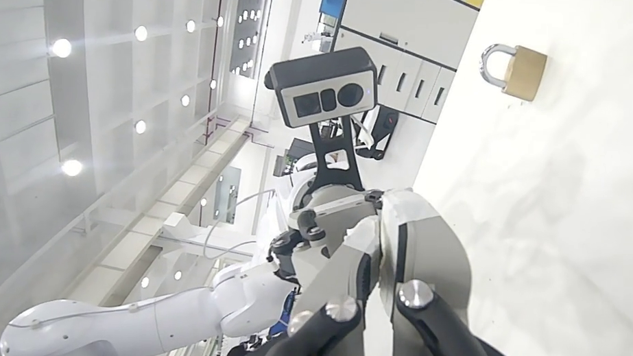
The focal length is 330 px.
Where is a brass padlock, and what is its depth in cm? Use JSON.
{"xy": [526, 64], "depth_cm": 30.7}
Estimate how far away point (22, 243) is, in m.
3.366
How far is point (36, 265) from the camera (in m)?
3.579
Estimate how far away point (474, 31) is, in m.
0.500
